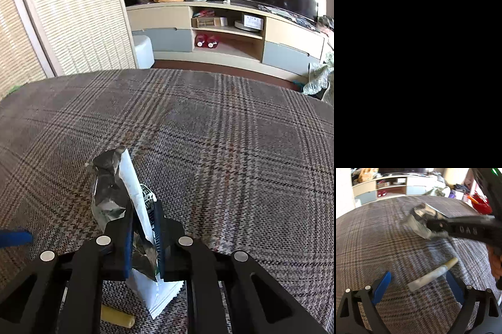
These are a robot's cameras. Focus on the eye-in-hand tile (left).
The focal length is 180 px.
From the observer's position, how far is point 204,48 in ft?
3.66

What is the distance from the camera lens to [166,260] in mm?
67

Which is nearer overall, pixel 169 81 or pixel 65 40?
pixel 169 81

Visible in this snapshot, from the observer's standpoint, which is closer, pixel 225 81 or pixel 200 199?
pixel 200 199

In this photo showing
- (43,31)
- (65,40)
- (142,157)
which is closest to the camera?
(142,157)

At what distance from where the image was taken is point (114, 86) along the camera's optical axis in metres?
0.28

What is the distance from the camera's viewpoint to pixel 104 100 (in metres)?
0.26

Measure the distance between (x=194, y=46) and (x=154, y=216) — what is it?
1411 millimetres

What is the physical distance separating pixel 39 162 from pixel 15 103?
0.970 feet

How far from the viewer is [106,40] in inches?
24.74

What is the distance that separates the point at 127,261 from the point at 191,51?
1374 mm

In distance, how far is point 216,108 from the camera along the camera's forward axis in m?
0.23

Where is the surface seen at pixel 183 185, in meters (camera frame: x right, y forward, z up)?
(0.015, 0.166, -0.017)

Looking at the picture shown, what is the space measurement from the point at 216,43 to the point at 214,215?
1.38 m

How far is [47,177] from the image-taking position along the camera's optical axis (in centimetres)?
18.0

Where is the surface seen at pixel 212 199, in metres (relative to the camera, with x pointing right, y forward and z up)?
(0.040, 0.156, -0.028)

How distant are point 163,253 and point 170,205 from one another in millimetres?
86

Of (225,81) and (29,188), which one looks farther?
(225,81)

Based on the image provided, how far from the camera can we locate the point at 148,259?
9.1 cm

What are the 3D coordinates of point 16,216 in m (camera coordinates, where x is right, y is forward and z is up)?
(-0.170, 0.150, -0.061)

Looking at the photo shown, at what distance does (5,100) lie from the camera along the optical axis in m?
0.35

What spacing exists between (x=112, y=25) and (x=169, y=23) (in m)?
0.56

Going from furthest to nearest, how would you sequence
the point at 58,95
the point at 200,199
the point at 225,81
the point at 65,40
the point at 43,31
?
the point at 65,40 > the point at 43,31 > the point at 58,95 > the point at 225,81 > the point at 200,199
